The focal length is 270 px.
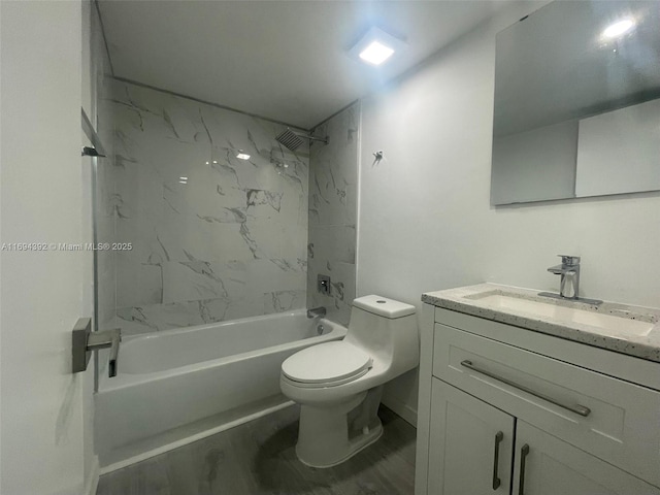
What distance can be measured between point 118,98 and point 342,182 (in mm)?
1683

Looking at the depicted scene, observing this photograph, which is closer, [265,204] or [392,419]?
[392,419]

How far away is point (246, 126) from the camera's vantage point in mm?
2311

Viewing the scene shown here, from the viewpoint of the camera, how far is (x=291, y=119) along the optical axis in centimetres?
242

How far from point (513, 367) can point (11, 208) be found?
42.3 inches

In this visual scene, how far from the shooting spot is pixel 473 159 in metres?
1.34

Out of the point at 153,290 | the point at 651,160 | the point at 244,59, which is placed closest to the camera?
the point at 651,160

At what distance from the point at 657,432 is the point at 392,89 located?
1901 millimetres

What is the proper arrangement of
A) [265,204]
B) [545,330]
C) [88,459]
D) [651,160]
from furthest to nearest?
1. [265,204]
2. [88,459]
3. [651,160]
4. [545,330]

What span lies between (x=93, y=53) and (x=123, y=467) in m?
1.94

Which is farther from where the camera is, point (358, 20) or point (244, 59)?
point (244, 59)

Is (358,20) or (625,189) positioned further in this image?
(358,20)

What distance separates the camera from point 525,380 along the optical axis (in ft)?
2.48

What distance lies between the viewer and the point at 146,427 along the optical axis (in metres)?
1.35

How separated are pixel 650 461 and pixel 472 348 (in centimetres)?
39

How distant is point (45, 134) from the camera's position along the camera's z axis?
358 mm

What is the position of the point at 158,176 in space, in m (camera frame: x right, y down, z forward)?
(-1.28, -0.53, 1.98)

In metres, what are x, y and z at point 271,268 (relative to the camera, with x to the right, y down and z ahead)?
(-0.55, 0.20, 2.52)

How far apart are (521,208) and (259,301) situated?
2.08 meters

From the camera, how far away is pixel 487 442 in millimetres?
842

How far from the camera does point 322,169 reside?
97.2 inches

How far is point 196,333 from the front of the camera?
2.09 meters

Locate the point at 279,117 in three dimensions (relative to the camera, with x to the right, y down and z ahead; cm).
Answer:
(-45, -117, 238)
